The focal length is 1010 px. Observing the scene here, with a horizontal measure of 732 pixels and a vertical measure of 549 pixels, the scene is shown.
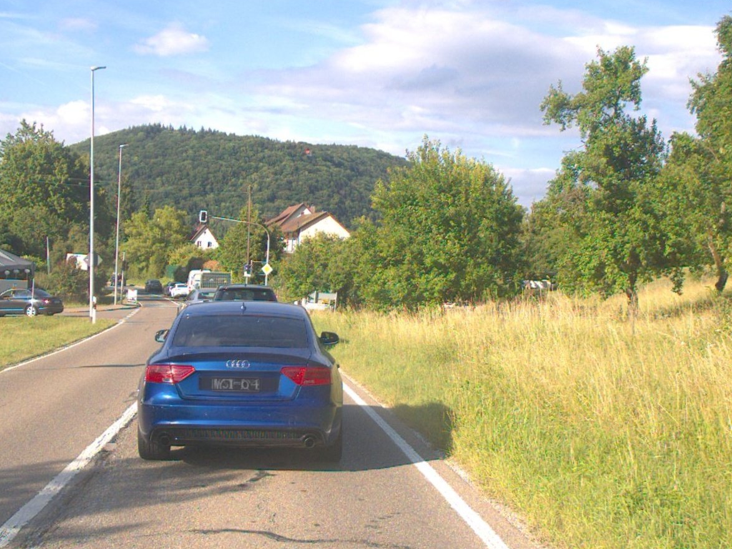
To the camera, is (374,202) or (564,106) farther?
(374,202)

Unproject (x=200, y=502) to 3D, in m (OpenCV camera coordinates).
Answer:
(-1.19, 1.56, 7.16)

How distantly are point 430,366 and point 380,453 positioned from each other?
8.34 m

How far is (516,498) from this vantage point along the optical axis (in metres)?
7.49

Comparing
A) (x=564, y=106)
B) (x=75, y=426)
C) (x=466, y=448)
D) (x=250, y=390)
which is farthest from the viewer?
(x=564, y=106)

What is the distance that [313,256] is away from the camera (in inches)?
2940

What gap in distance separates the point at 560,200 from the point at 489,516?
27.9 m

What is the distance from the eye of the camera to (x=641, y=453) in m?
8.15

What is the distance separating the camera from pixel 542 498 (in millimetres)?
7231

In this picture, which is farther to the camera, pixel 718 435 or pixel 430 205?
pixel 430 205

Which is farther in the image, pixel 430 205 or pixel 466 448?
pixel 430 205

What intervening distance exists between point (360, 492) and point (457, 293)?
30.1 m

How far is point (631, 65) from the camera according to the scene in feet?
104

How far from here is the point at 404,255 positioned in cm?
3742

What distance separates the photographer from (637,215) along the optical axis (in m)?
30.8

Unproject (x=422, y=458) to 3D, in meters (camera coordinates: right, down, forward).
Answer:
(0.52, 1.62, 9.39)

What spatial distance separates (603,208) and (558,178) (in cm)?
226

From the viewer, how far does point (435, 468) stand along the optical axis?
349 inches

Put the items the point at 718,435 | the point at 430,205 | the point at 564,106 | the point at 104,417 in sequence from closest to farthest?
1. the point at 718,435
2. the point at 104,417
3. the point at 564,106
4. the point at 430,205

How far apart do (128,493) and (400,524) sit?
6.95 feet

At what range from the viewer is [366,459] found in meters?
9.19

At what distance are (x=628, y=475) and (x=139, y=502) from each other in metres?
3.57

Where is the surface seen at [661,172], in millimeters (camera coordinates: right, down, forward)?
(8951, -2951, 31549)
